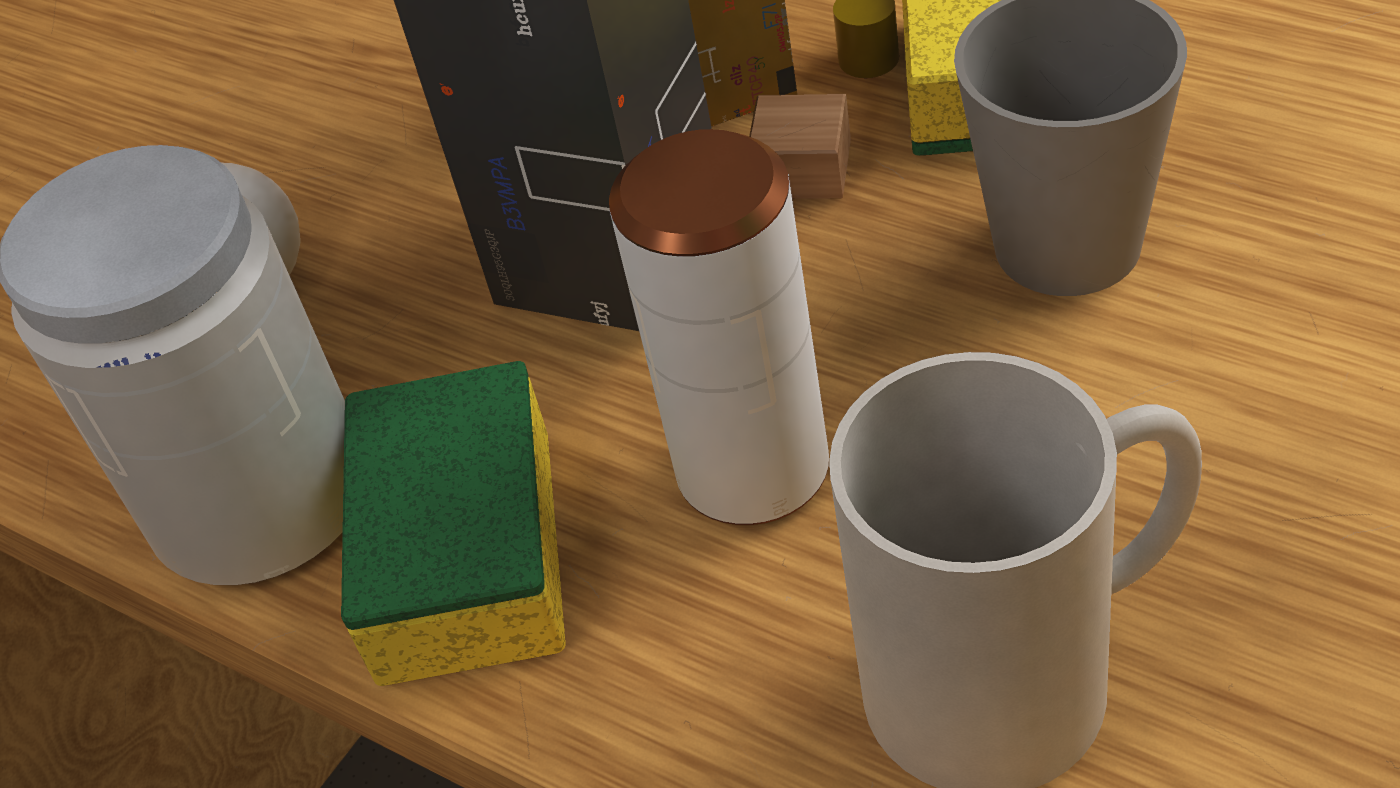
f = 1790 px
the surface at <1314, 212> camera distance = 66 centimeters
depth reading for the mug at <986, 493> = 53 centimeters
the sponge at <449, 525> ↔ the mug at <986, 493> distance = 17 centimeters
nearer of the cap at <866, 36> and the jar at <182, 359> = The jar
camera-to-surface at <516, 409> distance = 60 centimeters
